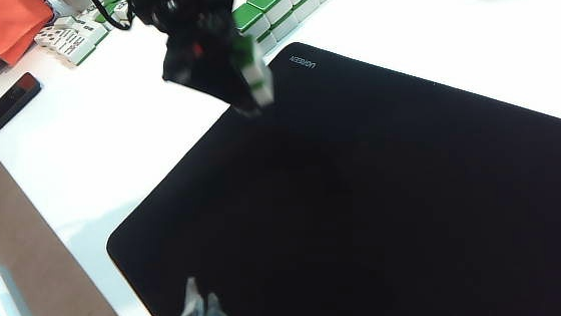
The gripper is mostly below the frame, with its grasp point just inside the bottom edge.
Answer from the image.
**Question:** Is the tile left or right of the gripper, and by how much?
**Answer:** Right 0.013 m.

